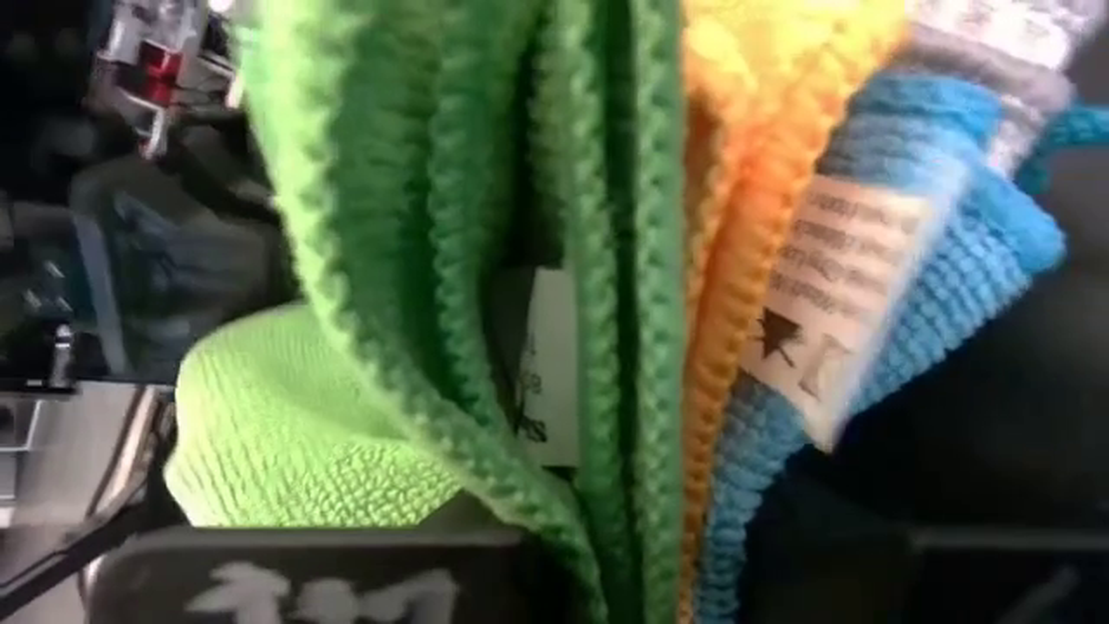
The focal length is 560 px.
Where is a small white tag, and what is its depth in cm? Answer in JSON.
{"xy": [544, 387], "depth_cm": 7.6}
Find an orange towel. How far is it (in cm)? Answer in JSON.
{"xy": [784, 54], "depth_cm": 7.3}
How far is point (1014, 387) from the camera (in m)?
0.112
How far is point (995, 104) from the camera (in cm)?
7.6
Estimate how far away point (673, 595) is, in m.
0.076
